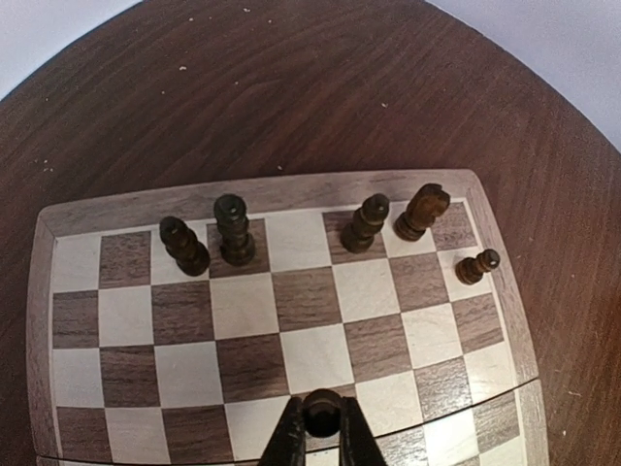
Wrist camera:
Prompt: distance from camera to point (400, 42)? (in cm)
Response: About 29.2 centimeters.

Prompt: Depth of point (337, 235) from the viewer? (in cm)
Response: Roughly 17.1 centimeters.

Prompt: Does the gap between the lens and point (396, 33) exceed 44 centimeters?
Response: no

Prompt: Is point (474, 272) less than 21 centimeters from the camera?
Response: yes

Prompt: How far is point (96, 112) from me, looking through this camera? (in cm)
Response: 20.9 centimeters.

